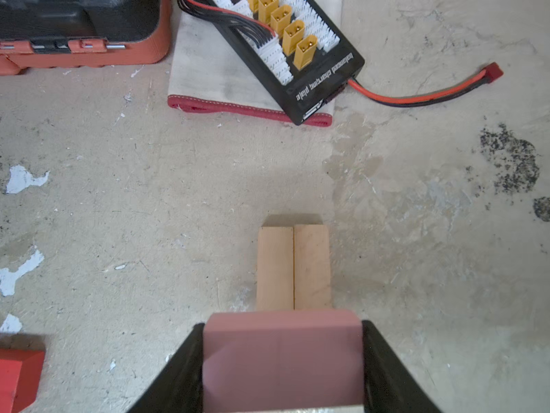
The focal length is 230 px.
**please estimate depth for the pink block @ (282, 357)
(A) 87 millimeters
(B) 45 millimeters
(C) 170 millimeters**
A

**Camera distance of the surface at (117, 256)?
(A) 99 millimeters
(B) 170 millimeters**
B

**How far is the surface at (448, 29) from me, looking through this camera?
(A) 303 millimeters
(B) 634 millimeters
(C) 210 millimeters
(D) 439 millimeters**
C

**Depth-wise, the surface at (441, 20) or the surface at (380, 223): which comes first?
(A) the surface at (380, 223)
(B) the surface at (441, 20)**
A

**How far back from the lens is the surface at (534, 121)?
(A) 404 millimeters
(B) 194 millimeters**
B

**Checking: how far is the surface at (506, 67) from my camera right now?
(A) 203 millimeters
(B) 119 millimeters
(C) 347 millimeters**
A

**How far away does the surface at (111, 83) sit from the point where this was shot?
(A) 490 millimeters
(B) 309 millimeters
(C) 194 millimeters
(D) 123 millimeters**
C

